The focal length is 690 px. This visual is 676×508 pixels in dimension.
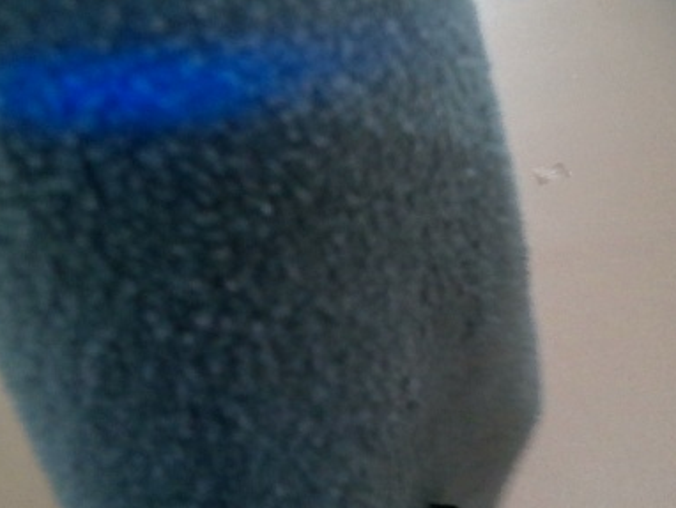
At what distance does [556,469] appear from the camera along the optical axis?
405mm

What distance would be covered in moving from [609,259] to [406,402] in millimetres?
448

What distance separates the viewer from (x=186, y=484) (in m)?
0.102

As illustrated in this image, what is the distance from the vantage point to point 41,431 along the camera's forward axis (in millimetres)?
99

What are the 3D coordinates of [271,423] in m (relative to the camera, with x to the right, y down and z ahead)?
(-0.010, 0.026, 0.102)

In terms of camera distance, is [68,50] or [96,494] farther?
[96,494]

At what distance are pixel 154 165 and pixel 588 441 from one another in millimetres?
394

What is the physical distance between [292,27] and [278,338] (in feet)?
0.138

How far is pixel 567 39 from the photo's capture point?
76.6 cm

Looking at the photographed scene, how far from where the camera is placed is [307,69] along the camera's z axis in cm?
8.7

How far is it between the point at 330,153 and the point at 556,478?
366 millimetres

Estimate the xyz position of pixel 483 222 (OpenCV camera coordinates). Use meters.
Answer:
(0.025, -0.005, 0.119)

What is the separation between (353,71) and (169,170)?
27 millimetres

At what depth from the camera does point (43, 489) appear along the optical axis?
0.466 meters

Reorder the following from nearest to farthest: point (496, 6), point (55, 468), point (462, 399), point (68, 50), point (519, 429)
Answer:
1. point (68, 50)
2. point (55, 468)
3. point (462, 399)
4. point (519, 429)
5. point (496, 6)

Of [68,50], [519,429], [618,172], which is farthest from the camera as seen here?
[618,172]

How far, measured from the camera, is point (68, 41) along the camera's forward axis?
7.7 cm

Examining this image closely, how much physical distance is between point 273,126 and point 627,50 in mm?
738

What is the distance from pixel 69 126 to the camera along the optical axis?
0.264 ft

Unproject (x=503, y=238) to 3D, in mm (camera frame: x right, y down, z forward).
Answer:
(30, -3, 124)

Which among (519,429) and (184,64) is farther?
(519,429)

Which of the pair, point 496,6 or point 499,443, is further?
point 496,6

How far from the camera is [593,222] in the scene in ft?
1.809
